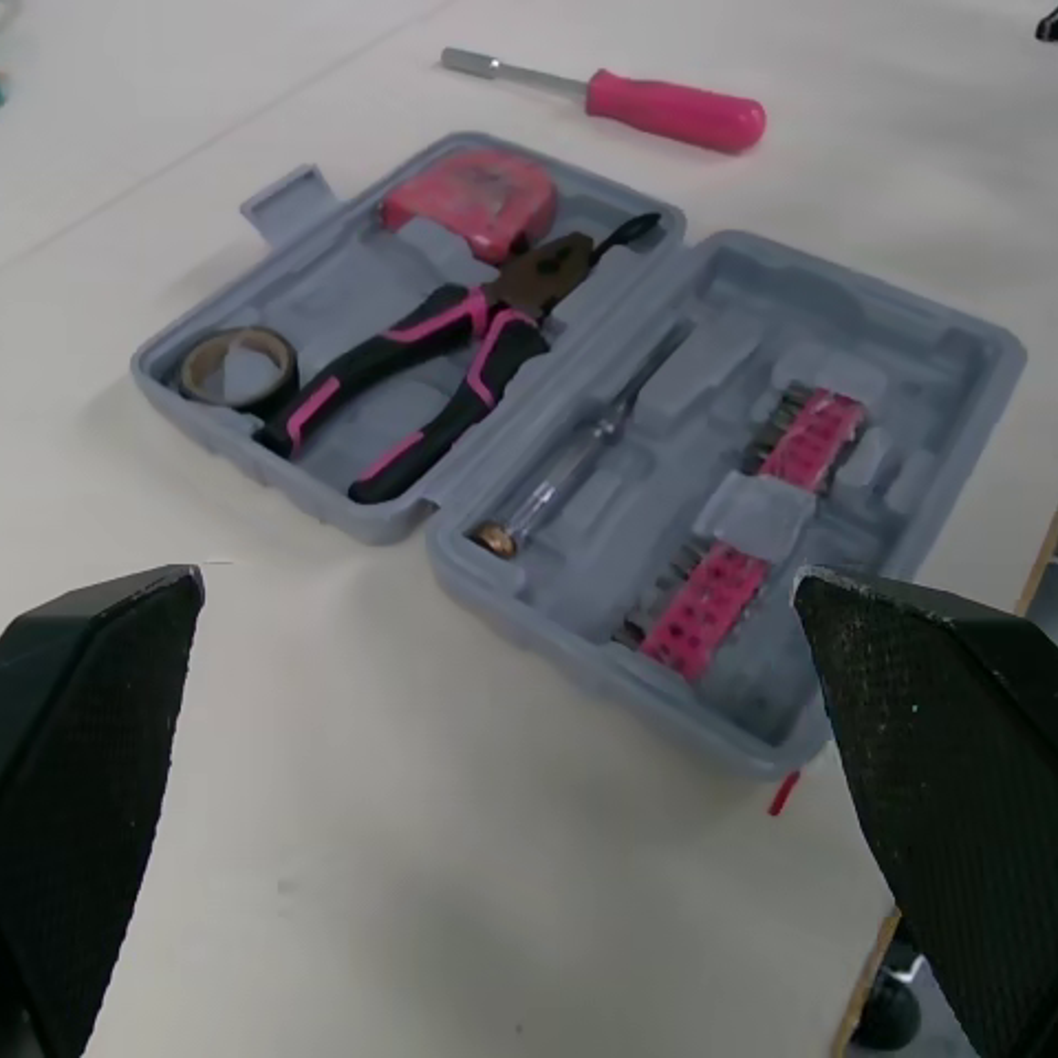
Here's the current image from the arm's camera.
(1) Tell me the distance from the viewpoint to the grey plastic tool case at column 783, row 318. Measure in mm.
Solution: 330 millimeters
(2) I'd like to know the width of the tape roll at column 206, row 380. Measure in mm.
Solution: 43 millimeters
(3) Quick check: width of the grey plastic tool case at column 783, row 318? Measure in mm.
Solution: 263 millimeters
